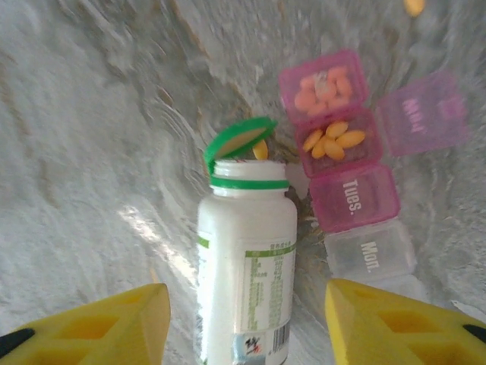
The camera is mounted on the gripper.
Prompt: Determine if the end effector, advanced 0.13 m along its pointing direction, would still be short of the green cap. (Y/N)
Response: N

Prompt: How far is the orange pill at (304, 102) in front of your fingers, counting only the gripper's forward direction? Round it.
Response: 0.08 m

Prompt: How far must the jaws travel forward to reach the level of the short strip pill box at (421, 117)? Round it.
Response: 0.05 m

Prompt: How distant is the white bottle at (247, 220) from the gripper fingertips? Round it.
Response: 0.04 m

